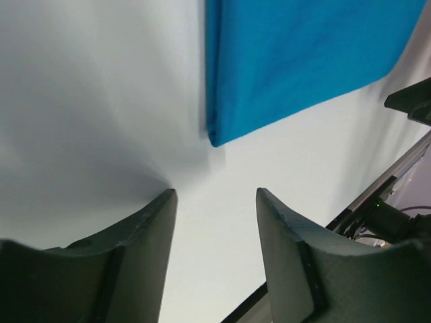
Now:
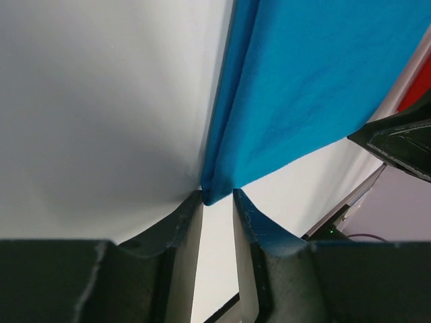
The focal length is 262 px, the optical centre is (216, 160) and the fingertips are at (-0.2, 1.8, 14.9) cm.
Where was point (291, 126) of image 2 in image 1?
[296, 58]
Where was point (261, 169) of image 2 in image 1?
[271, 110]
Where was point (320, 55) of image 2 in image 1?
out of view
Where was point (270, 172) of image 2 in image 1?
[282, 117]
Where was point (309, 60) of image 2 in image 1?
out of view
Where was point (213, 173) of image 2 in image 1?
[216, 111]
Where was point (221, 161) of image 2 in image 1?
[220, 92]
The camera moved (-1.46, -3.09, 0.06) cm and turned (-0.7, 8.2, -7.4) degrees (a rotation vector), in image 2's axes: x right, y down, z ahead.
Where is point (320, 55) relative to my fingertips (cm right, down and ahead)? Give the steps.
Same point in image 1: out of view, so can't triangulate
Estimated depth: about 13.8 cm
Right of the camera = (x - centre x) * depth / focal length = (320 - 216) * 13.8 / 262 = 5.5 cm
Down from the camera = (y - centre y) * depth / focal length = (55 - 160) * 13.8 / 262 = -5.5 cm
From the fingertips = (right, down, depth) - fingertips = (5.5, -5.5, 13.8) - (-0.2, 1.8, 14.9) = (5.7, -7.3, -1.1) cm
Between the fingers? no
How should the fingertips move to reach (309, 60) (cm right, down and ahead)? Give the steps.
Same point in image 1: out of view, so can't triangulate
Estimated depth: about 13.2 cm
Right of the camera = (x - centre x) * depth / focal length = (309 - 216) * 13.2 / 262 = 4.7 cm
Down from the camera = (y - centre y) * depth / focal length = (60 - 160) * 13.2 / 262 = -5.0 cm
From the fingertips = (right, down, depth) - fingertips = (4.7, -5.0, 13.2) - (-0.2, 1.8, 14.9) = (4.9, -6.8, -1.7) cm
Between the fingers? no
